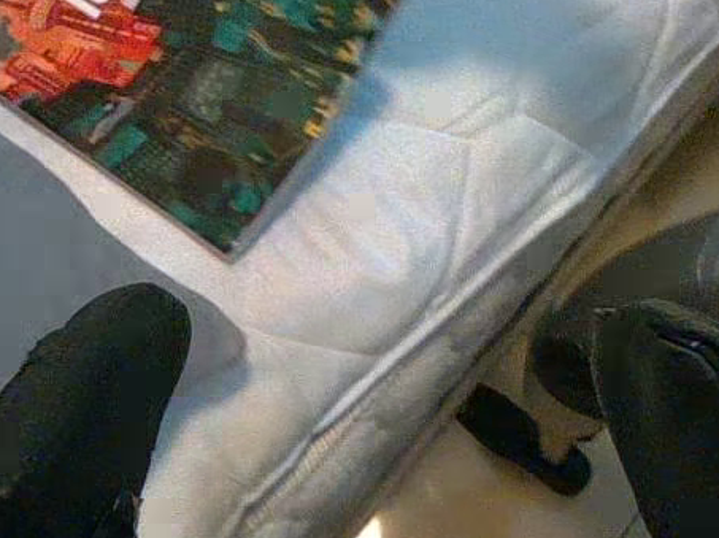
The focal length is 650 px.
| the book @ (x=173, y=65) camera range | 30.1 cm |
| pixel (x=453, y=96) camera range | 35.0 cm |
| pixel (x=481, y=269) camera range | 37.0 cm |
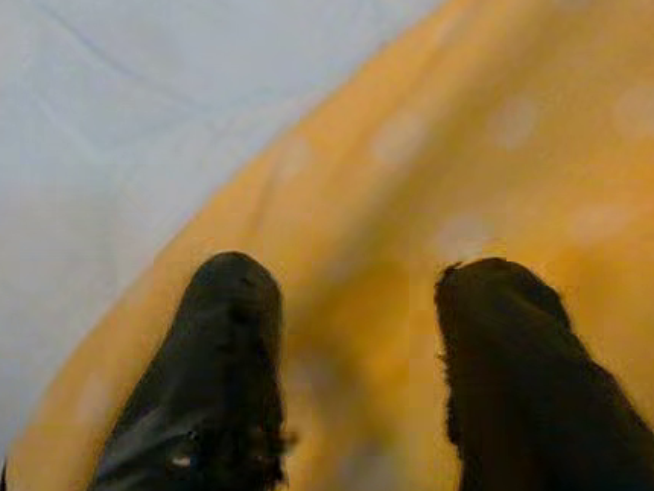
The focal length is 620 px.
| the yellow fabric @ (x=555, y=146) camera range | 12.3 cm |
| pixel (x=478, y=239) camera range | 12.1 cm |
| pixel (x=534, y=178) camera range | 12.2 cm |
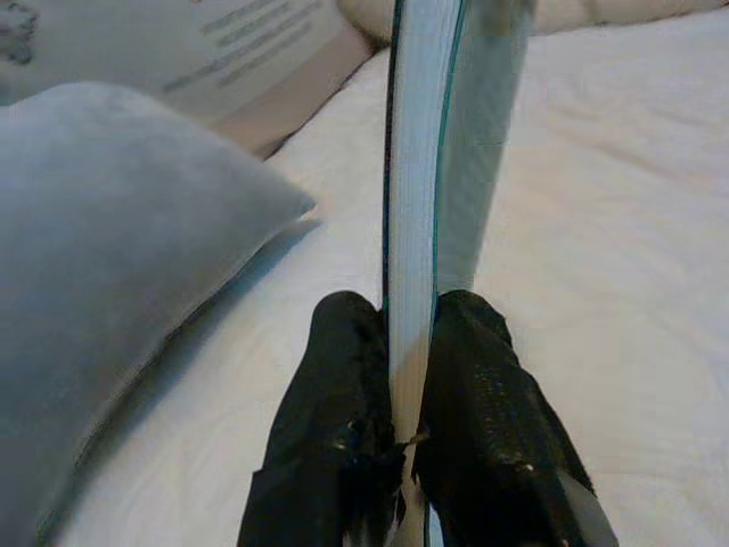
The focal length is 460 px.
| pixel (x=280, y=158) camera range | 64.0 cm |
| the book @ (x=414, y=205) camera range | 7.1 cm |
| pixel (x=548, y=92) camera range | 66.5 cm |
